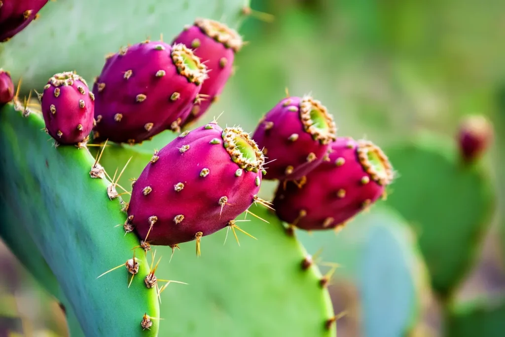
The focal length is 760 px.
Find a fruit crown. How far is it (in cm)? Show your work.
Pixel: (221, 33)
Edge pixels: (195, 19), (242, 45)
Span in pixels = √((242 − 195)² + (45 − 19)²) = 54 px
Real span ≈ 2.8 cm
Distance = focal length × real span / span in pixels = 760 × 2.8 / 54 = 39.4 cm
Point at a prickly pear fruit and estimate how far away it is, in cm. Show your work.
Pixel: (195, 186)
Edge pixels: (126, 229), (255, 143)
Span in pixels = √((255 − 126)² + (229 − 143)²) = 155 px
Real span ≈ 6.3 cm
Distance = focal length × real span / span in pixels = 760 × 6.3 / 155 = 30.9 cm
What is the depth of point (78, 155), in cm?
33.0
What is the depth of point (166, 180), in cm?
31.4
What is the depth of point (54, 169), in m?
0.33
